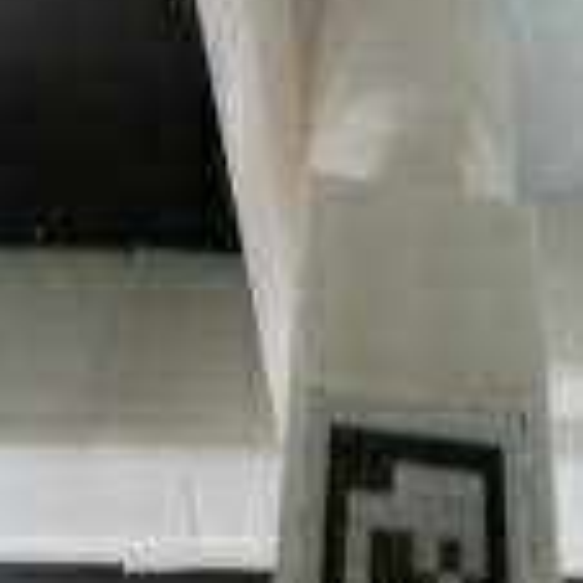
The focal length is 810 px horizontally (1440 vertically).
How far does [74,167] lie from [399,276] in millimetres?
83

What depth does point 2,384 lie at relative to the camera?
168mm

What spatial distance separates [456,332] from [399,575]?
0.022 m

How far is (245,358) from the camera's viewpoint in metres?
0.162

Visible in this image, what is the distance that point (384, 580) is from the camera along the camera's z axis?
90mm

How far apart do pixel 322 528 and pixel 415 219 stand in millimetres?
31

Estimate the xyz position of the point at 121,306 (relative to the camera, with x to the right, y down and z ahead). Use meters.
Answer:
(-0.034, 0.002, 0.169)

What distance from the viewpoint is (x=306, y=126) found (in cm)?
14.3

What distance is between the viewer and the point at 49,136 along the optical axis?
0.539 ft

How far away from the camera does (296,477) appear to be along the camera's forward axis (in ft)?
0.317

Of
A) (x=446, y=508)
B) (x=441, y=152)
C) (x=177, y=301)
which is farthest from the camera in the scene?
(x=177, y=301)

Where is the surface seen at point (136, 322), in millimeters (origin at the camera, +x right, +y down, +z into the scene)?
(-31, 4, 167)

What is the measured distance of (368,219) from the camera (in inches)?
4.40

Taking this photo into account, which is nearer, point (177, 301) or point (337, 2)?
point (337, 2)

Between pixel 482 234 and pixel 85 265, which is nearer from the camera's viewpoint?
pixel 482 234

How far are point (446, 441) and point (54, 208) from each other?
0.334 feet

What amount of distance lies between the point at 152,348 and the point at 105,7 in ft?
0.123

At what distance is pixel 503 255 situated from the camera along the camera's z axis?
0.354 feet

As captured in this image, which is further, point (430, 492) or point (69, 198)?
point (69, 198)

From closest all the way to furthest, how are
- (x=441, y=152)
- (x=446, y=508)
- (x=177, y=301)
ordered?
(x=446, y=508) < (x=441, y=152) < (x=177, y=301)

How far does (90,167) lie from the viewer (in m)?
0.166

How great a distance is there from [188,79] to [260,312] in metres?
0.031

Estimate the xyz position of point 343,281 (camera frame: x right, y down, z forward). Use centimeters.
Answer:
(0.7, -0.1, 10.8)
